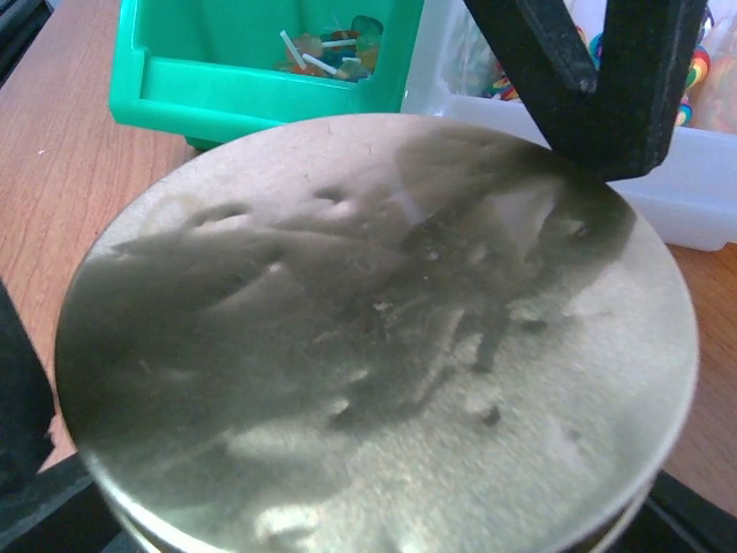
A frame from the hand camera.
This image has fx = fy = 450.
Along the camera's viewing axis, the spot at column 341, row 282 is 6.4 cm out.
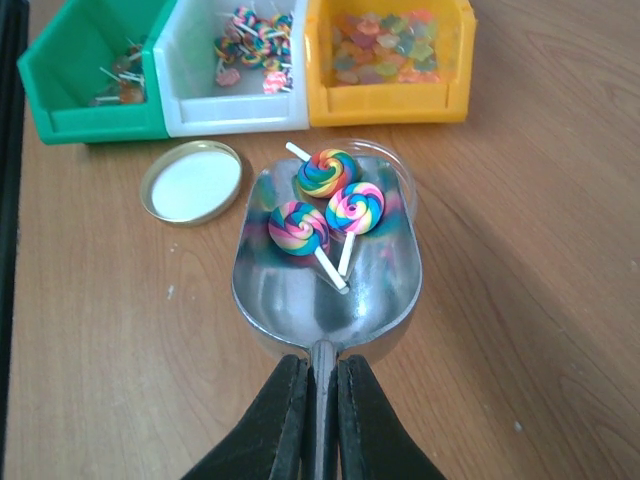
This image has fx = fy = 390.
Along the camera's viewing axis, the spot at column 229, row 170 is 33.0 cm out.
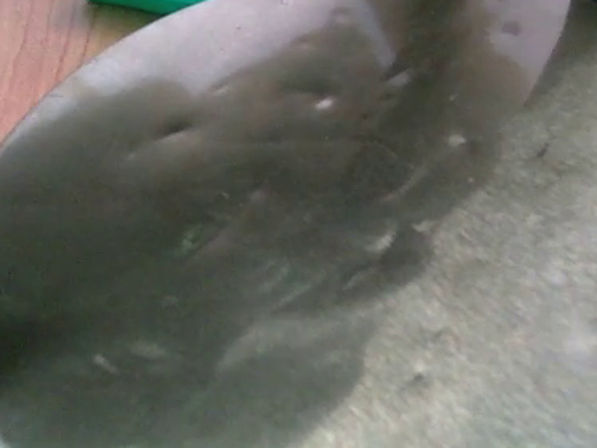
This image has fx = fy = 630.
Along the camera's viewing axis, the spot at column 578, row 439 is 4.0 cm out.
